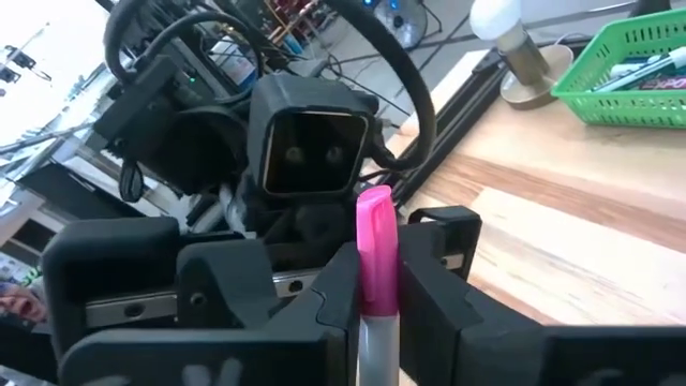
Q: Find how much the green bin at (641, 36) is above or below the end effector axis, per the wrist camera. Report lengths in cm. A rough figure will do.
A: up by 8
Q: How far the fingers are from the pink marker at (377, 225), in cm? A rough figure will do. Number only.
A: 2
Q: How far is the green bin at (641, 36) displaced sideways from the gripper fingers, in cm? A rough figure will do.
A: right by 31
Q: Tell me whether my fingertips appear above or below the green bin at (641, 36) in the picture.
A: below
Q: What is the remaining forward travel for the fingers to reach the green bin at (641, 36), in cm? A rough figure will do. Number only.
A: 31
